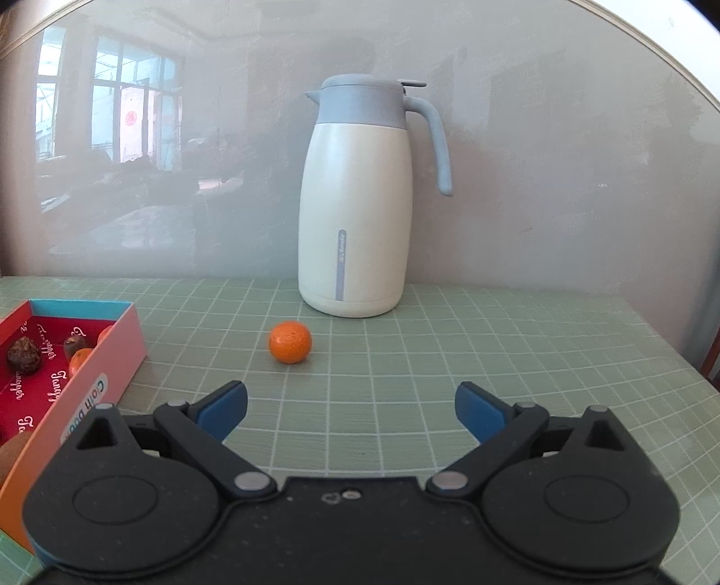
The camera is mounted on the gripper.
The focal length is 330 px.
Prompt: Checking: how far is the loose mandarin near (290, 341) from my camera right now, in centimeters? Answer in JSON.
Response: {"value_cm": 28.6}

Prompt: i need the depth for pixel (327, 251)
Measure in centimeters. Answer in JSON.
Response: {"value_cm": 34.8}

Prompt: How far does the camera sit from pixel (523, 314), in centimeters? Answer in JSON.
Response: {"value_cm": 41.2}

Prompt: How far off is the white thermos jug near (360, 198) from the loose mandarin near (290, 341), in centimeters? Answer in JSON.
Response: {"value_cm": 15.7}

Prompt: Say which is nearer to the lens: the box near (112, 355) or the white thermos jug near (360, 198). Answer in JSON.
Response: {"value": "box"}

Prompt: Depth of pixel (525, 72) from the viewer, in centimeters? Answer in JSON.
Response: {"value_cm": 36.0}

